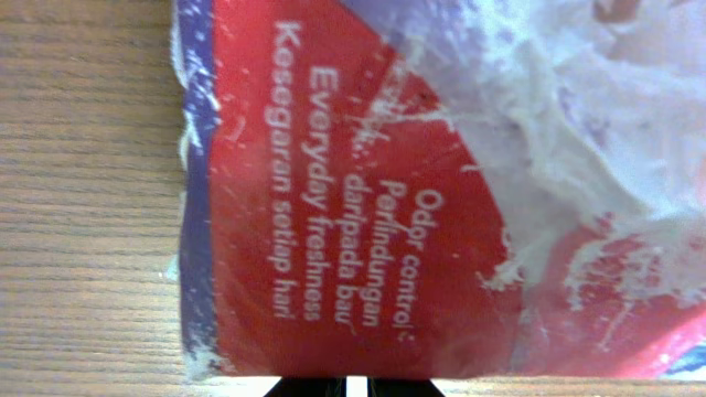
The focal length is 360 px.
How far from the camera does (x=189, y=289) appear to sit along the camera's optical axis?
61mm

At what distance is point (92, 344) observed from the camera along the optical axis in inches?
4.57

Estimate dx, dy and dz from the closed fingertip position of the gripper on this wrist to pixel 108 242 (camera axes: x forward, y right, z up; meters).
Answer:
(0.010, -0.073, 0.021)

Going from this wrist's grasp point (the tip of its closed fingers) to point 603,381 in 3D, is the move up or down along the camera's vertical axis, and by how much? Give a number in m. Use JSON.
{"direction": "down", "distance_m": 0.034}

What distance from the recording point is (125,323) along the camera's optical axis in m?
0.114

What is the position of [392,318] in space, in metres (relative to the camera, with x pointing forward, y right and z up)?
(0.063, 0.006, -0.021)

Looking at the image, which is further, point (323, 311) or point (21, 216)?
point (21, 216)

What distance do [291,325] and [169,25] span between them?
7.9cm

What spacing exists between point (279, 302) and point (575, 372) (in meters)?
0.061

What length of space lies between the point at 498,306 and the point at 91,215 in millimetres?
110

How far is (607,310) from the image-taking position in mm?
64

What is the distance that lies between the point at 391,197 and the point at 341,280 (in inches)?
0.64

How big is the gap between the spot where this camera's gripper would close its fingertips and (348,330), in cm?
3.3

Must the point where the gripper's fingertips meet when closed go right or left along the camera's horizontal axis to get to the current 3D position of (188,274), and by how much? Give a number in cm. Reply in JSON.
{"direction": "left", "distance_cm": 2.7}

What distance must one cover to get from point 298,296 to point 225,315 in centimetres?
1.4

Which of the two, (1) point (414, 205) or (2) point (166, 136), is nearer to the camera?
(1) point (414, 205)

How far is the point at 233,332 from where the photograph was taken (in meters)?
0.063

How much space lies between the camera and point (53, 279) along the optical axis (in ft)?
0.355

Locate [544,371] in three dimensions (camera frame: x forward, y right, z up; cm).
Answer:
(7.2, 3.8, -3.5)

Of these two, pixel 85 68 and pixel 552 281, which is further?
pixel 85 68

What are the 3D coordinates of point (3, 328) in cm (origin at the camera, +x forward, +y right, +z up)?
(11.3, -11.1, -4.1)

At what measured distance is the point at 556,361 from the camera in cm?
7.1

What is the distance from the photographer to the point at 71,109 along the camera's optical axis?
9.3 cm

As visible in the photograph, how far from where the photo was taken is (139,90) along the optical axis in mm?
93

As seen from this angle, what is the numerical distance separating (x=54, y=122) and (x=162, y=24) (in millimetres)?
40
